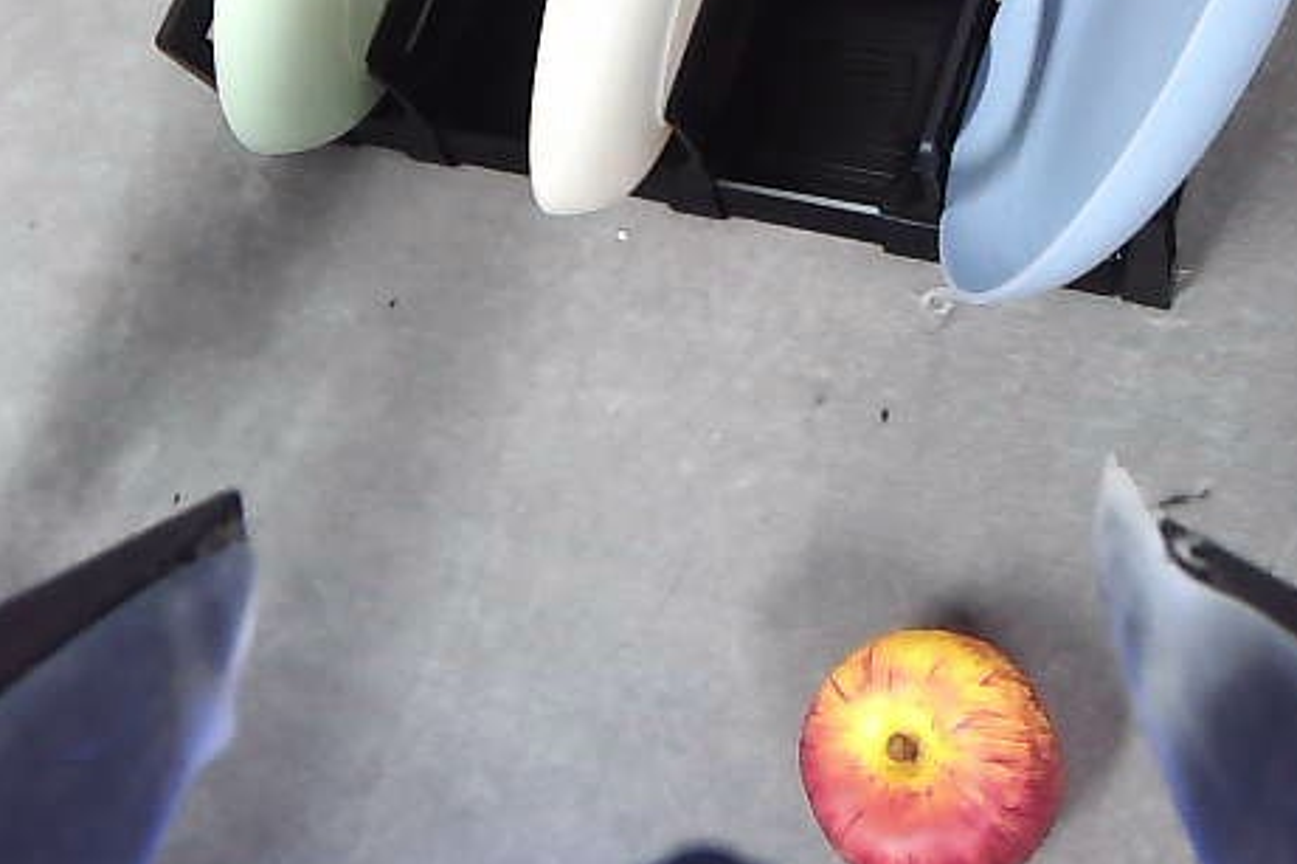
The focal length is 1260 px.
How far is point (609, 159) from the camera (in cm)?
38.8
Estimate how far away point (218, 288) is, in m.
0.56
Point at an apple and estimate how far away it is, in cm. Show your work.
Location: (932, 761)
Endpoints: (800, 764), (1059, 764)
Size in pixels = 1059 - 800 = 259 px
Actual size: about 7.0 cm
Depth = focal length * actual size / size in pixels = 1260 * 7.0 / 259 = 34.1 cm
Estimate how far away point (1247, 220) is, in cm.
42.4
